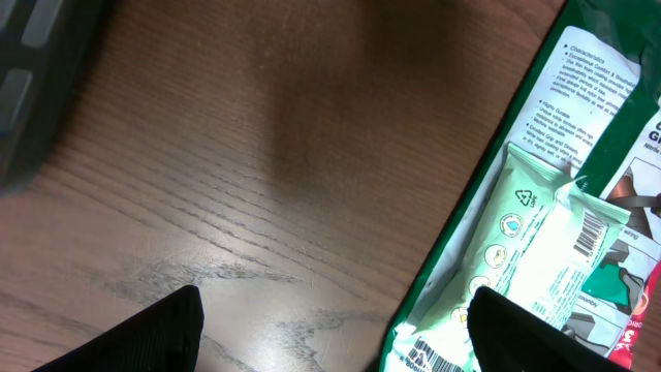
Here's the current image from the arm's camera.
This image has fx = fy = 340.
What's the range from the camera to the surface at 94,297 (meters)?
0.19 meters.
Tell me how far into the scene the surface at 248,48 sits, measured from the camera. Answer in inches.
7 inches.
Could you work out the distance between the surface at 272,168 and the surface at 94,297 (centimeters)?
13 centimeters.
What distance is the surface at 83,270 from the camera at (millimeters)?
191 millimeters.
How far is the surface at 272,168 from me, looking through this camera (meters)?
0.19 meters.
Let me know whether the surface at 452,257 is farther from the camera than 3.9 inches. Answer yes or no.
Yes.
